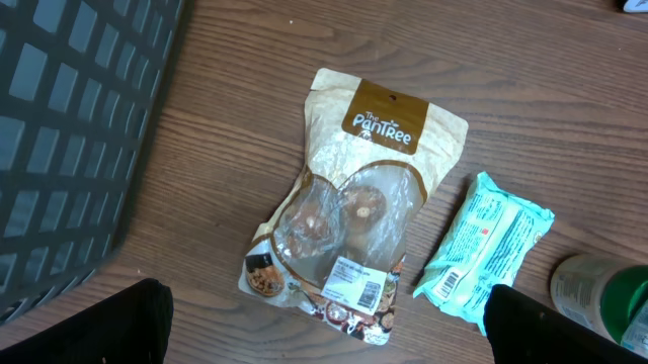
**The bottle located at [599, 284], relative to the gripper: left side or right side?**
Right

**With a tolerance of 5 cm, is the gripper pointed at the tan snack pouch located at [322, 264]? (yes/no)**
No

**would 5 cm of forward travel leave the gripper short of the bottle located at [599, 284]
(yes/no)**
Yes

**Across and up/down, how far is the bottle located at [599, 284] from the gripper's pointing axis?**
Right by 22 cm, down by 11 cm

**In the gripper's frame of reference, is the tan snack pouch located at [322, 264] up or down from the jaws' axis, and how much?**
Down by 12 cm

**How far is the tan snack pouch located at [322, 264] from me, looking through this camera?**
Approximately 28 cm

